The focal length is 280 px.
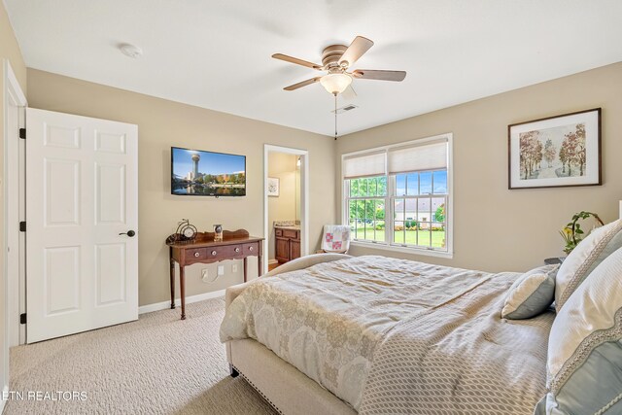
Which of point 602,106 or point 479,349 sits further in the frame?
point 602,106

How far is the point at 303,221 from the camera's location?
4973 millimetres

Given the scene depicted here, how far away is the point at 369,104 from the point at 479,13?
1.77 metres

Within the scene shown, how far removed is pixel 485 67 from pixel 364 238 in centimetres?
301

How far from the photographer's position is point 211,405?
5.82 feet

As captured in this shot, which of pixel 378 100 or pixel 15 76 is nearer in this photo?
pixel 15 76

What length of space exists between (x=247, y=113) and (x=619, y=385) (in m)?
4.09

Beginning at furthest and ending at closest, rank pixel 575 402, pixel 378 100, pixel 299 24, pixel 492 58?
1. pixel 378 100
2. pixel 492 58
3. pixel 299 24
4. pixel 575 402

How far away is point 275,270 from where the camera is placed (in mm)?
2223

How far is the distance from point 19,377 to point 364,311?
8.42 ft

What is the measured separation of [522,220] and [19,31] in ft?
16.2

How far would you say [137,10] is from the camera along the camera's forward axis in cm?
191

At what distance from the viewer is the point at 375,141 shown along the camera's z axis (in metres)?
4.70

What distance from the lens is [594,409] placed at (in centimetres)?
65

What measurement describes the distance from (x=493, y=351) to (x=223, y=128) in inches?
152

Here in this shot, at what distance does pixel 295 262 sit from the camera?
2359 millimetres

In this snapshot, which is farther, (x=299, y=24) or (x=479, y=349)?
(x=299, y=24)

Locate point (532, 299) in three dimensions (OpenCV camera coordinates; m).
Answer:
(0.99, 0.41, 1.26)

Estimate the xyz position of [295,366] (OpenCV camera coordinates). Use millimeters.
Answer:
(-79, 834, 1470)

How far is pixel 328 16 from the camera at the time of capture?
6.45 ft

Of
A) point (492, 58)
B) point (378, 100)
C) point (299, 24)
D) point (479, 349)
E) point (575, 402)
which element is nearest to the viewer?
point (575, 402)

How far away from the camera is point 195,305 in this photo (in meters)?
3.57

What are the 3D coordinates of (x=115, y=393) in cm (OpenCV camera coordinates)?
(-132, 125, 189)
